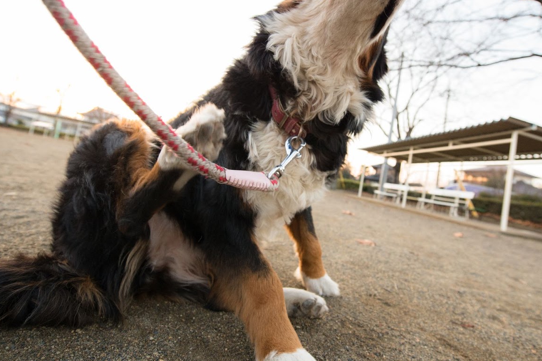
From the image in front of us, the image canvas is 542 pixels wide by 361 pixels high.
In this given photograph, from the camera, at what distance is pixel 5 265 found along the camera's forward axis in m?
1.32

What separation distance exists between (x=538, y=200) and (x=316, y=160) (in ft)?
74.5

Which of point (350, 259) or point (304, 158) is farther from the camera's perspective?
point (350, 259)

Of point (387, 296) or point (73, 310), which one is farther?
point (387, 296)

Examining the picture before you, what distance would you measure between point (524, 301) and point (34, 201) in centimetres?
479

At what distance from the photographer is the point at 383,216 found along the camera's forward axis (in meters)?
7.92

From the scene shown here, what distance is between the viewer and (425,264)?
3.47m

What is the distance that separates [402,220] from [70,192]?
7598 mm

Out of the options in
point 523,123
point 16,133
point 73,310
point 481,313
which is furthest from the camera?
point 16,133

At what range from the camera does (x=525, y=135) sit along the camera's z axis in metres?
8.52

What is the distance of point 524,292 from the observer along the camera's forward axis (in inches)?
120

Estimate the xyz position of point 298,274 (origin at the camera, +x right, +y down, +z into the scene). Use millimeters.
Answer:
(190, 611, 2180)

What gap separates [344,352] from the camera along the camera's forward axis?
1420mm

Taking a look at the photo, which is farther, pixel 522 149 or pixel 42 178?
pixel 522 149

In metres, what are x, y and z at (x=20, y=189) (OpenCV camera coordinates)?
(-2.94, 0.09, 4.11)

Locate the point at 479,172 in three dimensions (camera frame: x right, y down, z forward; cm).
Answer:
(2831, -118, 4194)

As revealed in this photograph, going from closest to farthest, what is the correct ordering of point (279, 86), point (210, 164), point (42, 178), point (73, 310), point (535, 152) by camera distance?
point (210, 164), point (73, 310), point (279, 86), point (42, 178), point (535, 152)

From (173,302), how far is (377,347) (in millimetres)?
986

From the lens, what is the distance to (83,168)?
164 cm

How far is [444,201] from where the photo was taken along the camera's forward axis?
12.3 meters

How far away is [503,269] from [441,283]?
1.88 meters

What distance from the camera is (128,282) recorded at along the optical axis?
5.14 feet

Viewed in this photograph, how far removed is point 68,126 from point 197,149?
175 ft
